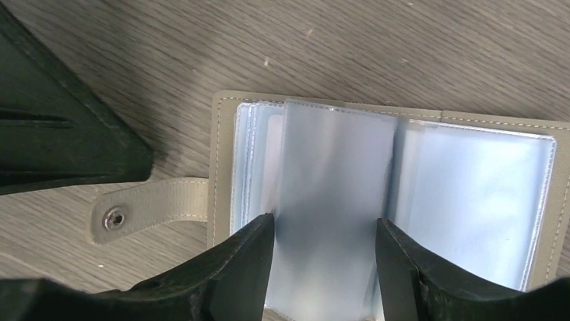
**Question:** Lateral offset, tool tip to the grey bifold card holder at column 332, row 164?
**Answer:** right by 0.2 in

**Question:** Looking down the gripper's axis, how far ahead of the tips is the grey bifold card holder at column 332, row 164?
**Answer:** about 0.7 in

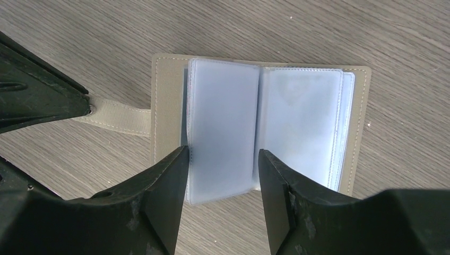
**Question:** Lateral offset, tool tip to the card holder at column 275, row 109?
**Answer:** right by 1.5 in

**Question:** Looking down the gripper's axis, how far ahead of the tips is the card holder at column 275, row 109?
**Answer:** about 1.4 in

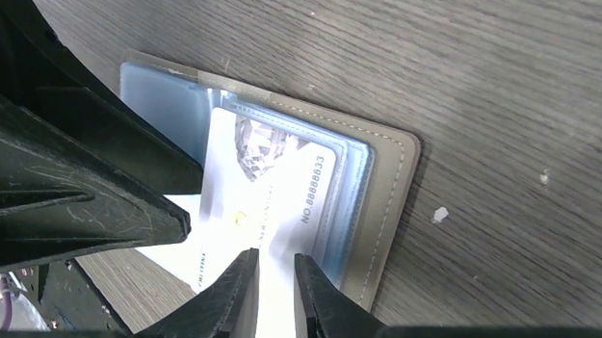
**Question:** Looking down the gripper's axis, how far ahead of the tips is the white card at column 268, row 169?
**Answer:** about 1.1 in

